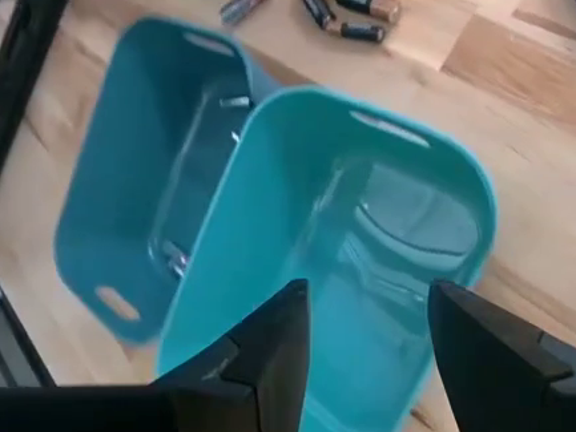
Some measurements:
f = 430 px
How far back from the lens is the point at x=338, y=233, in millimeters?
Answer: 291 mm, roughly.
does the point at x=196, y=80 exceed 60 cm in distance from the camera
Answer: nope
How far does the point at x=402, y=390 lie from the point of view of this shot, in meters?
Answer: Somewhere near 0.255 m.
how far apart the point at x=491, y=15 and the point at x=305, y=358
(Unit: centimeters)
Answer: About 24.7 cm, straight-line.
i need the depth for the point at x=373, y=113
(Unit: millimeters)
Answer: It's roughly 204 mm from the lens.
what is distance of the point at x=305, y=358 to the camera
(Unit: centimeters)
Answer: I'd estimate 9.1 cm.
